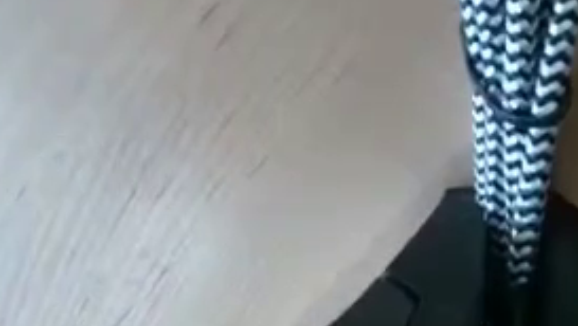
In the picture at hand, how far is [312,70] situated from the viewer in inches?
3.14

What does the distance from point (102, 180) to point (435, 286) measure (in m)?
0.045

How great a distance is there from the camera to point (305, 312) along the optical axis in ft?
0.330

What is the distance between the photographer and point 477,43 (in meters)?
0.069

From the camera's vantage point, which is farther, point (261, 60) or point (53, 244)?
point (53, 244)

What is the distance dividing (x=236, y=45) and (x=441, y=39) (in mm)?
23

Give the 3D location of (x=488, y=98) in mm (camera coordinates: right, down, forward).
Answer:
(21, -7, 71)

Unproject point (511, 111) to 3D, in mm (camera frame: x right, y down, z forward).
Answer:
(24, -5, 70)

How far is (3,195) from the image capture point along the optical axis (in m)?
0.097

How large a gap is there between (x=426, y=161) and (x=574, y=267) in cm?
2.2

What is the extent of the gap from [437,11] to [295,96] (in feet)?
0.064

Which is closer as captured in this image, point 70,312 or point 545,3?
point 545,3

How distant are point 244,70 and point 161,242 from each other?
0.094 feet

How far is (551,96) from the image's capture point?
69mm

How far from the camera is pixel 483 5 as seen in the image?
66mm

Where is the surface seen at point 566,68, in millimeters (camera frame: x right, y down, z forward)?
(29, -10, 67)

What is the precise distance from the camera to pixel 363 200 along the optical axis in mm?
88

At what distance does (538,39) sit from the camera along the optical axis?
0.067 metres

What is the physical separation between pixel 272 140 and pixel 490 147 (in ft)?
0.087

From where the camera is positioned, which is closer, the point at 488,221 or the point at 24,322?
the point at 488,221

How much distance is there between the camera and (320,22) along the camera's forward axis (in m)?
0.076
